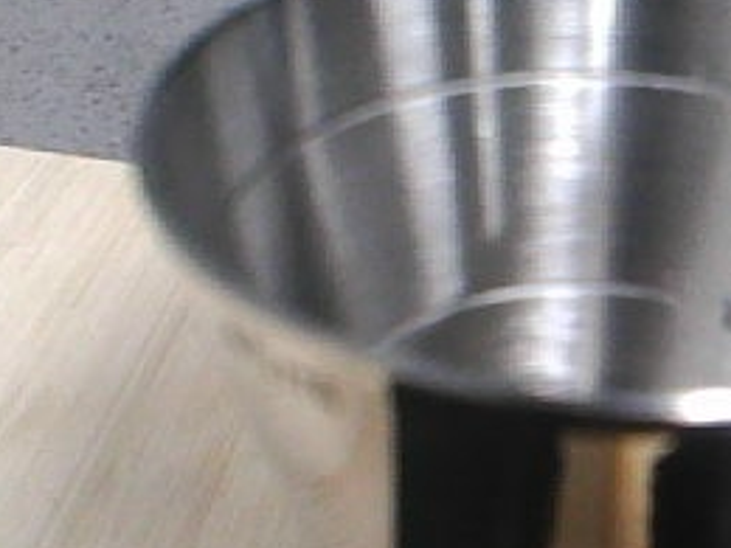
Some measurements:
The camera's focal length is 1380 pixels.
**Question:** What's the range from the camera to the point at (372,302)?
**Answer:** around 5.5 inches

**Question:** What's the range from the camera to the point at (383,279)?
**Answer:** around 5.6 inches

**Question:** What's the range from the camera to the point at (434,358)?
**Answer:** around 5.7 inches

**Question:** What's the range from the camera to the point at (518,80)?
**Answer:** around 5.5 inches

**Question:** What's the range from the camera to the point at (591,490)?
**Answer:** around 2.5 inches

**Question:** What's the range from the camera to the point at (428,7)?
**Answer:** around 5.3 inches

